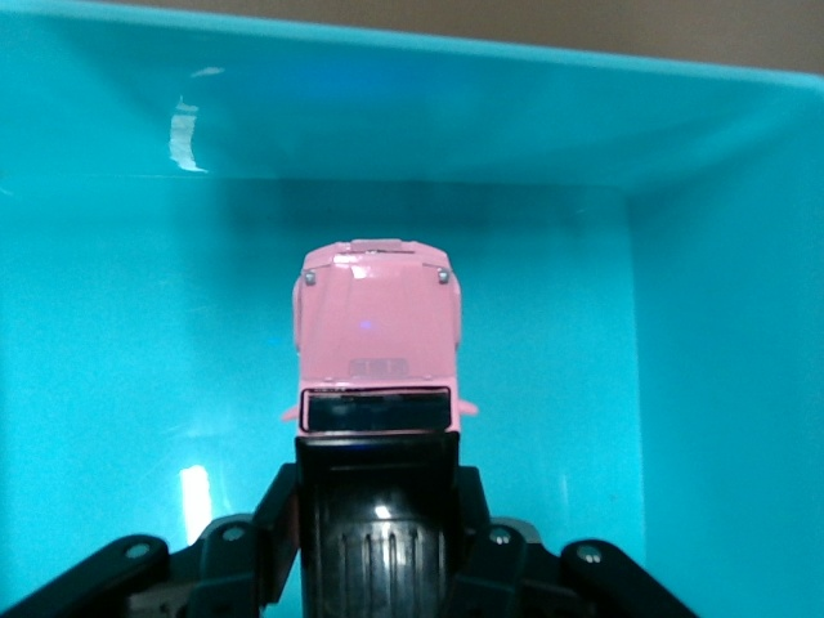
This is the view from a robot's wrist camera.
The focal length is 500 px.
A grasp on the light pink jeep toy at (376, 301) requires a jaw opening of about 5 centimetres.
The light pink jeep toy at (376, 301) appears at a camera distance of 14 centimetres.
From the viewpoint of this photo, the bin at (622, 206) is 26 centimetres away.
